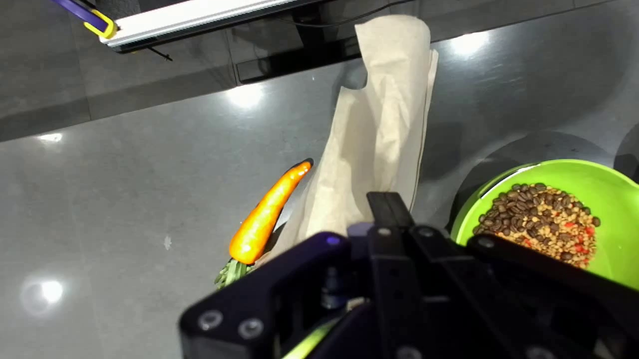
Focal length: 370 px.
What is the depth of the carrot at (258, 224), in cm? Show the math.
Physical span ≈ 12.4 cm
Edges: (238, 261), (292, 166)
Span in pixels = √((292 − 238)² + (261 − 166)²) = 109 px
Distance = focal length × physical span ÷ span in pixels = 370 × 12.4 ÷ 109 = 42.1 cm
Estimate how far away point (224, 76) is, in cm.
134.0
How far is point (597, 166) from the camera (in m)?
0.327
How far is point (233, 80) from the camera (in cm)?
133.5
